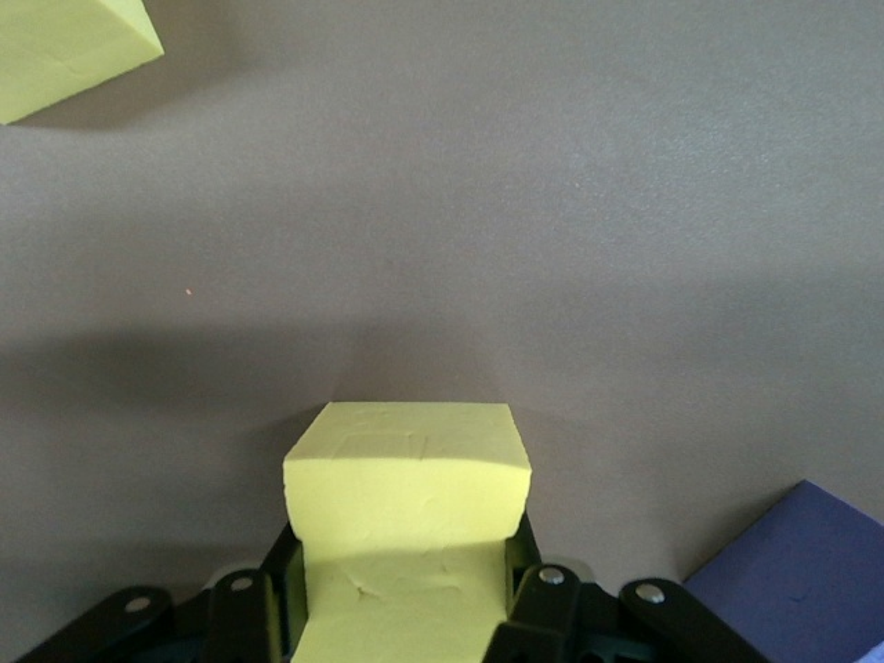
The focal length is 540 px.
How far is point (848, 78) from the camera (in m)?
0.17
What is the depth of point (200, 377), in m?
0.19
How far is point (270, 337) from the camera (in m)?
0.18
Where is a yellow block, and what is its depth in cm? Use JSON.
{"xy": [406, 493], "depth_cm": 12.6}
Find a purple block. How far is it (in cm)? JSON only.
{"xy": [796, 586], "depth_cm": 16.2}
